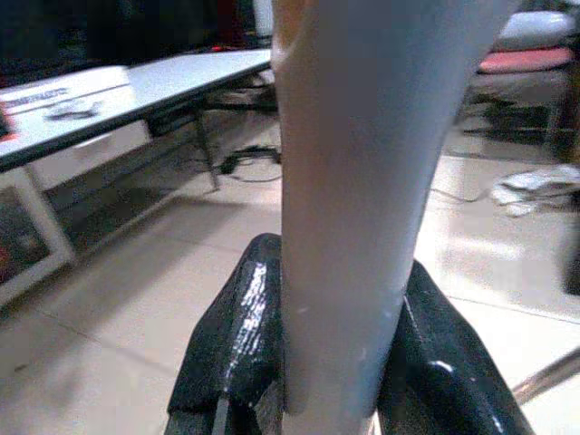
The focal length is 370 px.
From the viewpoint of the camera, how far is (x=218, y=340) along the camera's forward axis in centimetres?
5.9

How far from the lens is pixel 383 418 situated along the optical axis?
0.222ft

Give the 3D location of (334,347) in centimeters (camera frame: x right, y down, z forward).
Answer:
(0.7, 2.1, 6.0)

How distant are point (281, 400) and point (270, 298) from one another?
0.057ft

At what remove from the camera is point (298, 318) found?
0.06 meters

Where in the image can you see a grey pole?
(352,199)

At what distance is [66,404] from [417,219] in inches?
41.88

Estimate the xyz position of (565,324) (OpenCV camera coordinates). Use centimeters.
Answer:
(64.5, 25.3, 86.4)

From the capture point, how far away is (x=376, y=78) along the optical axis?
0.05 m

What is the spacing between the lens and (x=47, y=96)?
899mm

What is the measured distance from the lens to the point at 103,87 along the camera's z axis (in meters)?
0.96

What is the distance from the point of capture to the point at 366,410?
70 mm

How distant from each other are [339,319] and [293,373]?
0.058 ft

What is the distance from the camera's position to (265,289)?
0.07 meters
